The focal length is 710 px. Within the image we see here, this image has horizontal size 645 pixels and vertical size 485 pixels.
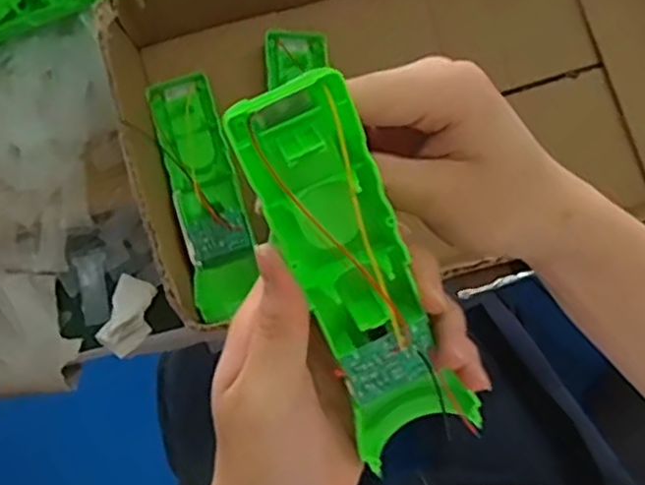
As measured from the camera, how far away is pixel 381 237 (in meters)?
0.261

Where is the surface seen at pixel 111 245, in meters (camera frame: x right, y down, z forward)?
(-0.144, 0.002, 0.490)

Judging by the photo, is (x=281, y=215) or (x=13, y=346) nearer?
(x=281, y=215)

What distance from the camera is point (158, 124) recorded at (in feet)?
1.555

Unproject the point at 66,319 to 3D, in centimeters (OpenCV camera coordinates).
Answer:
(-17.2, 5.1, 48.1)

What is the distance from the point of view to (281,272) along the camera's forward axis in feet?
0.817

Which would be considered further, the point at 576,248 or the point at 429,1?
the point at 429,1

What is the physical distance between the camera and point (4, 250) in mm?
484

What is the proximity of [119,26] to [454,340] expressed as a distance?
314mm

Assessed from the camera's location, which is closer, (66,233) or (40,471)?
(66,233)

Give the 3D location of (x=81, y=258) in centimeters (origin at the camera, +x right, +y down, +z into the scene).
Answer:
(-16.4, 1.1, 48.7)

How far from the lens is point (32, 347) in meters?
0.469

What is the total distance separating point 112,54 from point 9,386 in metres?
0.225

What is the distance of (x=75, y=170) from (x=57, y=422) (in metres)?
0.920

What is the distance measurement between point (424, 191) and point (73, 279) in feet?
0.989

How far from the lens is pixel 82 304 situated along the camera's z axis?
0.480 meters

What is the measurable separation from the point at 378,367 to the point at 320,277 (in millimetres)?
45

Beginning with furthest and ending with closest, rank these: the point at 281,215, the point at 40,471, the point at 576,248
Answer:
1. the point at 40,471
2. the point at 576,248
3. the point at 281,215

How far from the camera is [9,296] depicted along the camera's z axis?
0.477 meters

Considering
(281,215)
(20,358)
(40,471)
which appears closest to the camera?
(281,215)

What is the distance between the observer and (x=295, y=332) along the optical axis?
9.85 inches

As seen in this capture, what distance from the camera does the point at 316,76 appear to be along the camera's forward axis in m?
0.230

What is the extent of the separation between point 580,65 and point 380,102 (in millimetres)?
283
